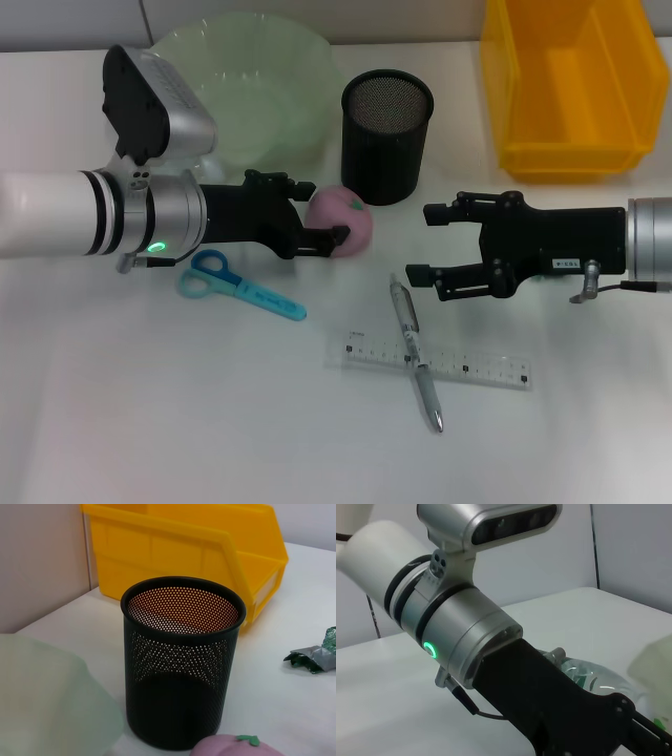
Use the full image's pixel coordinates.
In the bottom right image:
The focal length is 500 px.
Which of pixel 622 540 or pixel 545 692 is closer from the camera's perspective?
pixel 545 692

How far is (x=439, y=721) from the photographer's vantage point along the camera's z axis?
513 millimetres

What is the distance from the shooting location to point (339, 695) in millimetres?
618

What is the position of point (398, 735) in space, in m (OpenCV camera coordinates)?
(-0.107, 0.106, 0.502)

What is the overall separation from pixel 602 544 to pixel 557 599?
0.13 metres

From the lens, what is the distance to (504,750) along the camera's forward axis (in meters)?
0.44

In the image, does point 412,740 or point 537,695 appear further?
point 412,740

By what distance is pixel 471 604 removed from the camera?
12.61 inches

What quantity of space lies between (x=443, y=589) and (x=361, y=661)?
443 mm

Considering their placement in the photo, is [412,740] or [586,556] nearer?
[412,740]

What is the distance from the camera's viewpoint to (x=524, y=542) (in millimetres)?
861

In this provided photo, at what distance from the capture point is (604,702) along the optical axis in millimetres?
291

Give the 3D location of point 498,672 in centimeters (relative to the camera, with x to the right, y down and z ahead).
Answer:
(-0.3, 2.6, 30.6)

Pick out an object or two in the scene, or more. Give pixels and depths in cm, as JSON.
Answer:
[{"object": "bottle", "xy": [582, 674], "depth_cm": 44.2}]

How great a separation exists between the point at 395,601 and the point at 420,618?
0.03m

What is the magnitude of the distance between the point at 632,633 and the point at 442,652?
40.5cm

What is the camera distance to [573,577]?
0.91 meters

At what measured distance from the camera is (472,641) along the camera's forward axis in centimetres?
30.7
